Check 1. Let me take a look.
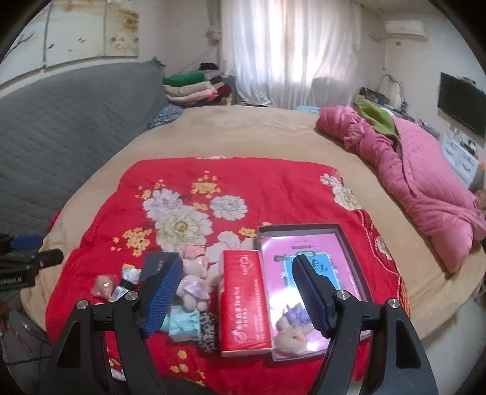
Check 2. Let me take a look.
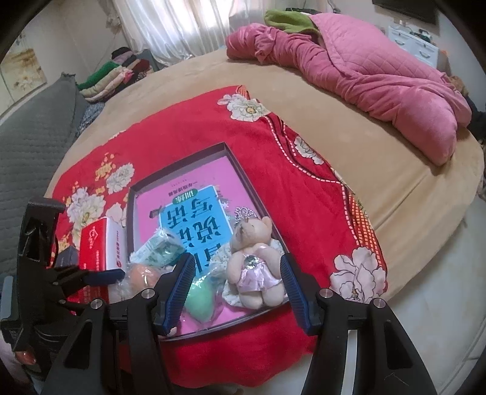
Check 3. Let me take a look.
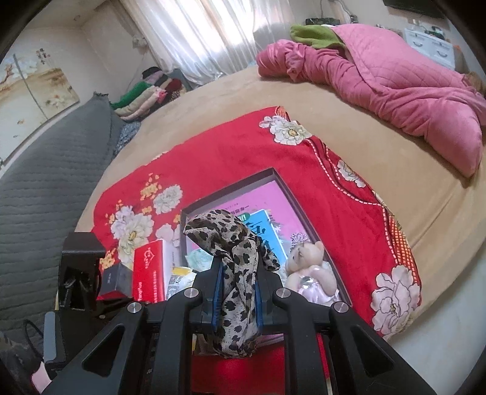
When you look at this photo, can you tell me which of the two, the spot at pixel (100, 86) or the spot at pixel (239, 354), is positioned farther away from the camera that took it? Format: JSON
{"value": "spot at pixel (100, 86)"}
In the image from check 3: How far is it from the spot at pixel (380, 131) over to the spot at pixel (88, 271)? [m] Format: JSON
{"value_m": 0.605}
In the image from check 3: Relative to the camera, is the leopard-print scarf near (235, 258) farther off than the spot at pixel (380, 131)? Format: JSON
{"value": false}
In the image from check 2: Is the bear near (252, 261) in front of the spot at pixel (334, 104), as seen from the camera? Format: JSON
{"value": true}
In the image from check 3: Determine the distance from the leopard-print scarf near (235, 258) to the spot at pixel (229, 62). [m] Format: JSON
{"value_m": 2.816}
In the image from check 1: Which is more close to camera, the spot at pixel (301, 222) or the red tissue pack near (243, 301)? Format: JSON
{"value": "red tissue pack near (243, 301)"}
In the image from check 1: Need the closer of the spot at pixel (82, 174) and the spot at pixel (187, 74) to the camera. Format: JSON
{"value": "spot at pixel (82, 174)"}
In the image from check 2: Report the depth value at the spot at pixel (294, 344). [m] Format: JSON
{"value_m": 0.180}
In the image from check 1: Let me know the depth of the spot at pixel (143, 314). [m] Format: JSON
{"value_m": 0.064}
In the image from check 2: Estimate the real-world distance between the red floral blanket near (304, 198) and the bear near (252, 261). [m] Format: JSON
{"value_m": 0.140}
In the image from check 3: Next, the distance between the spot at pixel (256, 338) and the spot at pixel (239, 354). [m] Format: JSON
{"value_m": 0.013}
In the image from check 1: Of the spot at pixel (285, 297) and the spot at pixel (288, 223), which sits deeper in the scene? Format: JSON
{"value": "spot at pixel (288, 223)"}
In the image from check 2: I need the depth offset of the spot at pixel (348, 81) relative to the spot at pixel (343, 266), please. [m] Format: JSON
{"value_m": 0.155}
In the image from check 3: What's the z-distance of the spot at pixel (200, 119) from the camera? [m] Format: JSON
{"value_m": 0.840}
